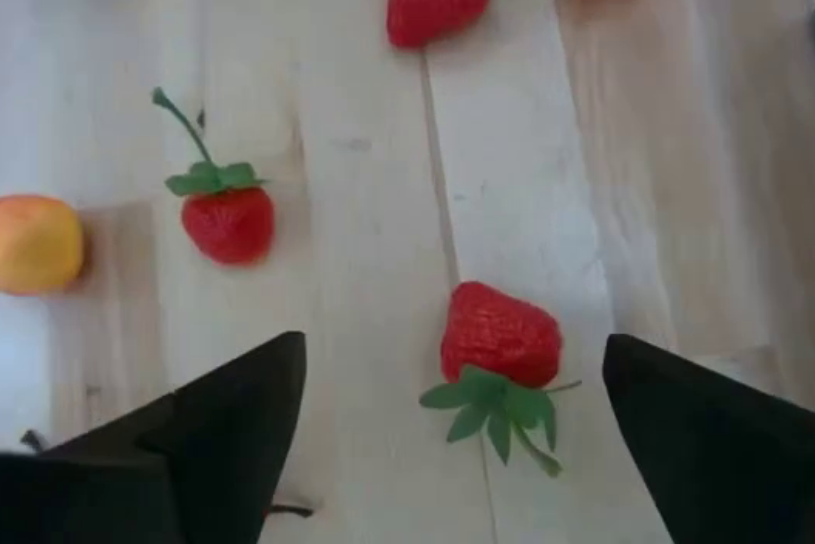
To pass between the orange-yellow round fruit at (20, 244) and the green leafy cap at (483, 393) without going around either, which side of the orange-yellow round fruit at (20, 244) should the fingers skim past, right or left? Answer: Right
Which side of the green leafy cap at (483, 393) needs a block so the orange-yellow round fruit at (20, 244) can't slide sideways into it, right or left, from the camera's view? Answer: Left
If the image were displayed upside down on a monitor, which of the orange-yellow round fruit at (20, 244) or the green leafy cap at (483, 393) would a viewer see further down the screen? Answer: The orange-yellow round fruit
